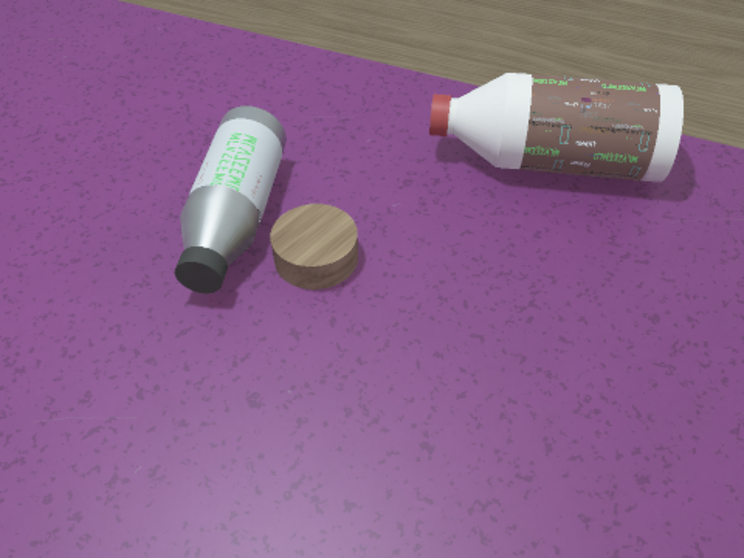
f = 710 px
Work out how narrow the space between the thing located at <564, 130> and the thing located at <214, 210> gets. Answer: 11 cm.
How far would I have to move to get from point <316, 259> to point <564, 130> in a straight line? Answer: 19 cm.
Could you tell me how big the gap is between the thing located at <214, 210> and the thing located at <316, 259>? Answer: 1 cm.
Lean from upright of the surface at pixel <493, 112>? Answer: 38°.
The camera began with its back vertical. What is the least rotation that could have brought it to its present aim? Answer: 50°.
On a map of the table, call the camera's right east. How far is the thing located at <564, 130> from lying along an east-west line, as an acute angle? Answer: 9°.
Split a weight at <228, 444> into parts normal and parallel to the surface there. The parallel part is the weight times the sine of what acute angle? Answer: 0°.
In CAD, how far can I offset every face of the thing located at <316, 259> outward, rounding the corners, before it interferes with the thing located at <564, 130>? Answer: 10 cm.
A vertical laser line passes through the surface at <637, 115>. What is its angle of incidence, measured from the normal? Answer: 35°.
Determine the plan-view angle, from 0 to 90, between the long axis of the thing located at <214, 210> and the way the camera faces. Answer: 8°.
